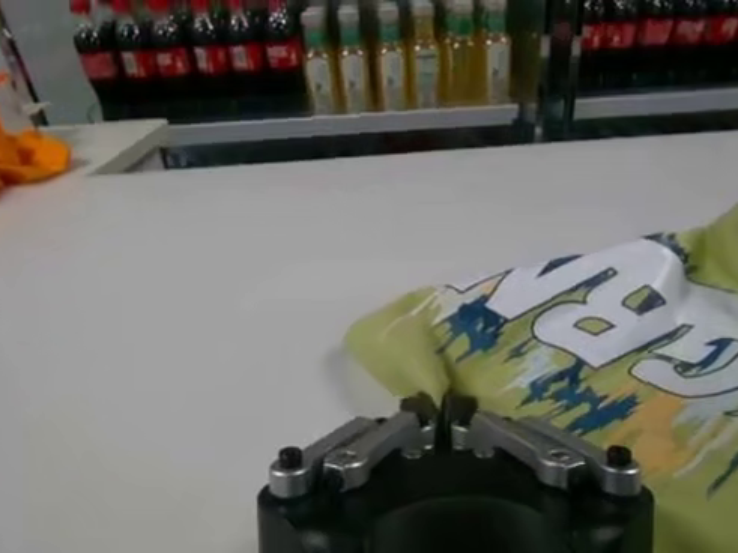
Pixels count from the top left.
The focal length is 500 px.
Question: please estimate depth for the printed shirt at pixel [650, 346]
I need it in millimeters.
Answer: 237mm.

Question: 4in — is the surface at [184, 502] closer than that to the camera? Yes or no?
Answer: No.

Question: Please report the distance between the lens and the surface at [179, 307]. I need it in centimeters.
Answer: 33.4cm.

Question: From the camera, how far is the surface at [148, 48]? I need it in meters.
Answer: 0.980m.

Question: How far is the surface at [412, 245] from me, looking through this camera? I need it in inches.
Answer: 14.9in.

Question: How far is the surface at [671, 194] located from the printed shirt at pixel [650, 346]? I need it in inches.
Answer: 9.8in.

